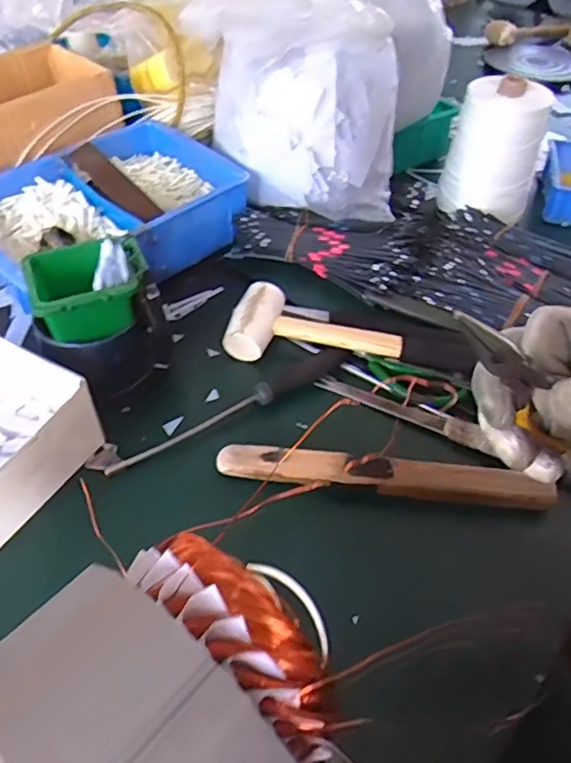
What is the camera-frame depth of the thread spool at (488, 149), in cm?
72.6
